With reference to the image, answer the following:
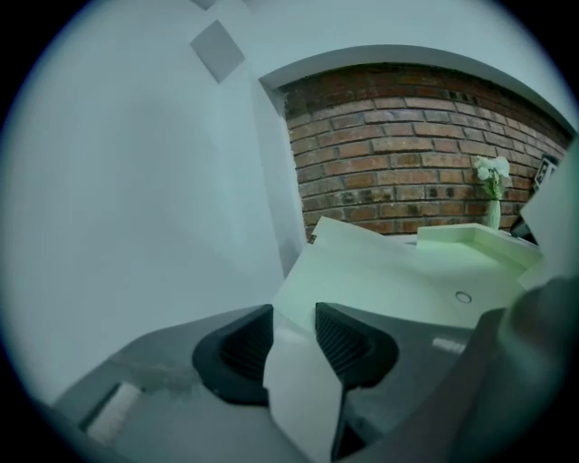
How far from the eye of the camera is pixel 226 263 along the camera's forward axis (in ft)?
0.98

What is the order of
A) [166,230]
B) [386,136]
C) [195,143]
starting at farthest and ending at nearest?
[386,136]
[195,143]
[166,230]

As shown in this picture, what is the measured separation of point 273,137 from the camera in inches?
16.58

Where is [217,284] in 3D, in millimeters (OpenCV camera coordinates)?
(-165, 109, 273)

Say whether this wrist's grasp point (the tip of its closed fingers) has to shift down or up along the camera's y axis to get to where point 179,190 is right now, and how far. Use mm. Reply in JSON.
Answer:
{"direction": "up", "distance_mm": 144}

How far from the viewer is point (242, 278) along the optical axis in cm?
32.7

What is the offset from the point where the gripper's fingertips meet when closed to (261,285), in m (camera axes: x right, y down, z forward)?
(-0.094, 0.091, 0.268)

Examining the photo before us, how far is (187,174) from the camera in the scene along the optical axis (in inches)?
9.24

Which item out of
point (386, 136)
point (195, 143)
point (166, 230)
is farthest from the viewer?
point (386, 136)

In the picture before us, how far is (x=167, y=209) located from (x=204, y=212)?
0.255 ft

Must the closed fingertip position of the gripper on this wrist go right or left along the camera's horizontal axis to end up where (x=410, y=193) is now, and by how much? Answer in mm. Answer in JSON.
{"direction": "right", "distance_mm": 411}

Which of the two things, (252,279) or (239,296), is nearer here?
(239,296)

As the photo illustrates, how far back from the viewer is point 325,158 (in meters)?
0.47

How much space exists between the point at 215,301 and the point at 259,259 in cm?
16.1

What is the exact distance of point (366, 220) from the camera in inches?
18.52

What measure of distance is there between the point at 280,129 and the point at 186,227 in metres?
0.48

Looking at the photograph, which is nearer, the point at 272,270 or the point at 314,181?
the point at 272,270

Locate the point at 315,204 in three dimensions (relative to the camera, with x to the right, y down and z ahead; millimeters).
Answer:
(93, -122, 532)

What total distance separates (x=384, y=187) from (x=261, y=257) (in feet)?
1.57

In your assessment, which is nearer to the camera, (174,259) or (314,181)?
(174,259)

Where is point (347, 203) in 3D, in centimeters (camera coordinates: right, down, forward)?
(20.9, -12.1, 48.3)

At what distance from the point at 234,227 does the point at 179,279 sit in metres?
0.17

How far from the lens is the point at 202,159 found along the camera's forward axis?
0.26 metres

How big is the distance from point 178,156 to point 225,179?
12.3 centimetres

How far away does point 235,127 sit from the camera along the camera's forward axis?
12.97 inches

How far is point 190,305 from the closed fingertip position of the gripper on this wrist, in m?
0.25

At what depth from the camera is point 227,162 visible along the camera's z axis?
0.32 metres
